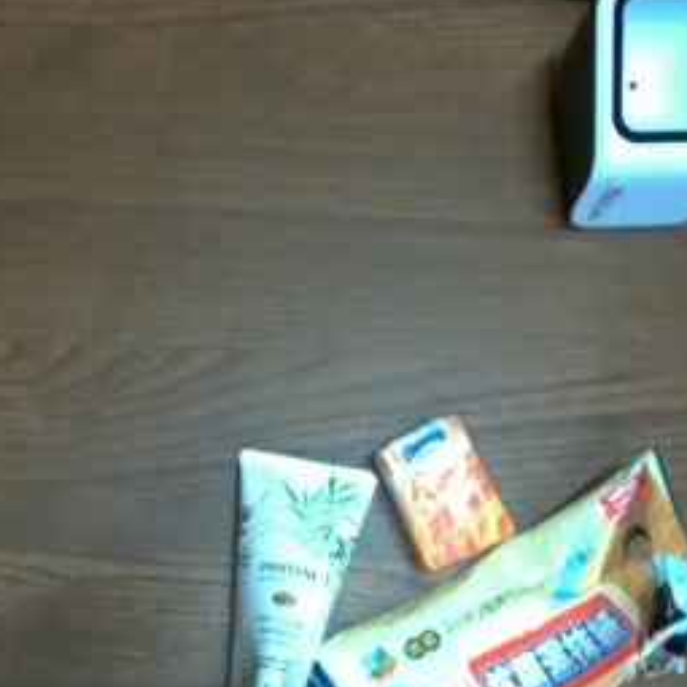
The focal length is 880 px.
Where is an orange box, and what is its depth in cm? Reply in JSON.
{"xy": [432, 467], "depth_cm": 48.3}
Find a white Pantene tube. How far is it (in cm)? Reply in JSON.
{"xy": [300, 497], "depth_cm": 48.1}
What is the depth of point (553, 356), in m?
0.531
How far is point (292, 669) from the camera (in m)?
0.444
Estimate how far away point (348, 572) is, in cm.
49.7
